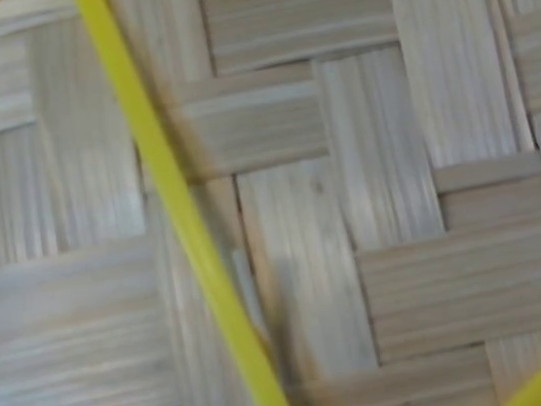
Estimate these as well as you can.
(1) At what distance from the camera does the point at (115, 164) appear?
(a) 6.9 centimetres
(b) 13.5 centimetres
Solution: (b) 13.5 centimetres
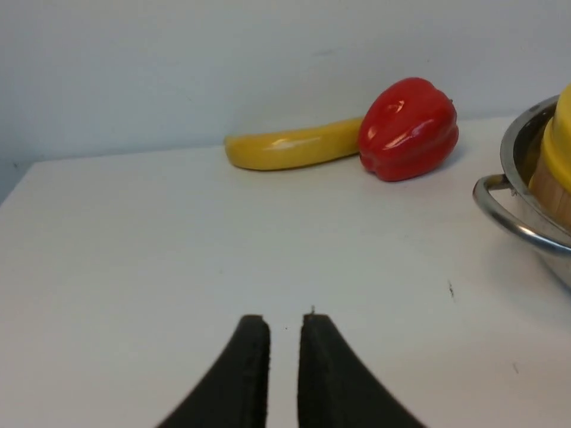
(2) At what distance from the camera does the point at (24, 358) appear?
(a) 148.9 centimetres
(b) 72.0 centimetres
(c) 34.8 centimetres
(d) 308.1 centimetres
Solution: (c) 34.8 centimetres
